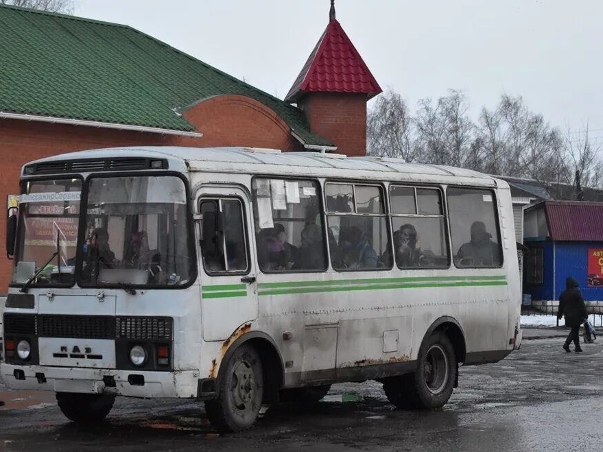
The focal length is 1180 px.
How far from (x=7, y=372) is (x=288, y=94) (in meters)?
23.7

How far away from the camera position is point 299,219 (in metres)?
12.6

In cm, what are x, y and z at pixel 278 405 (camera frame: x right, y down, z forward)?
(-28, 222, 1458)

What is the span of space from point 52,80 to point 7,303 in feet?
53.6

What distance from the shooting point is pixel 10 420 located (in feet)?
41.4

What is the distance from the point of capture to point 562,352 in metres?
26.0

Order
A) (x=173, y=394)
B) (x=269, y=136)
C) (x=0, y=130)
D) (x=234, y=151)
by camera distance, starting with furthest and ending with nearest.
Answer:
1. (x=269, y=136)
2. (x=0, y=130)
3. (x=234, y=151)
4. (x=173, y=394)

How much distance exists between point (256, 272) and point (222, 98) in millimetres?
18620

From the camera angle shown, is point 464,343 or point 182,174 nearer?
point 182,174

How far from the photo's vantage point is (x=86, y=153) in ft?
38.9

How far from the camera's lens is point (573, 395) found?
52.4ft

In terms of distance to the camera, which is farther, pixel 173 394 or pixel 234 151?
pixel 234 151

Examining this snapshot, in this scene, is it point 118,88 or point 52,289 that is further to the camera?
point 118,88

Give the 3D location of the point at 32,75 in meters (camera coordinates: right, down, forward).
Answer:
(-6.23, -3.48, 27.22)

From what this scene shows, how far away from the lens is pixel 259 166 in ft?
40.2

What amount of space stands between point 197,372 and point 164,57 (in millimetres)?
24072

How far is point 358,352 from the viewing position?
13146 millimetres

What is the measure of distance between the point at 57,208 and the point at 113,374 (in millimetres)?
1941

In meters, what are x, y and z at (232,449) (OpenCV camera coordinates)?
(-0.62, 2.02, 10.62)

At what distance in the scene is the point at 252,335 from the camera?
1171 cm

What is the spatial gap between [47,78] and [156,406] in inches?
590

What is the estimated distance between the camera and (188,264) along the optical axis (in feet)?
36.5

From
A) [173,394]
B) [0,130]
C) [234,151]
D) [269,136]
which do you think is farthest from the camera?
[269,136]
